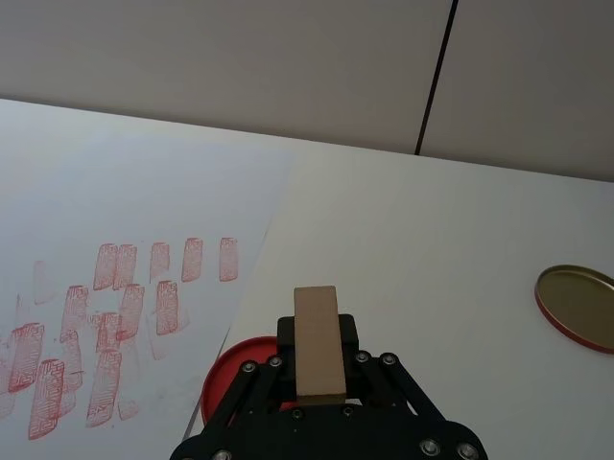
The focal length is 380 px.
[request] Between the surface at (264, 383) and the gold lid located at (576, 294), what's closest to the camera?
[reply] the surface at (264, 383)
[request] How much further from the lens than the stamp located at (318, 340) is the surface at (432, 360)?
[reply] 2.6 inches
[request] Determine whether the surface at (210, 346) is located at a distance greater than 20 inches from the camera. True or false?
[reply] false
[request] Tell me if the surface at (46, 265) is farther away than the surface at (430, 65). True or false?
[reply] false
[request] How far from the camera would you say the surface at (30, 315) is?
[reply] 9.0 inches
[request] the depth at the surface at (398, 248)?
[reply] 11.0 inches
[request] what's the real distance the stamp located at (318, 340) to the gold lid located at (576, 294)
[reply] 7.9 inches
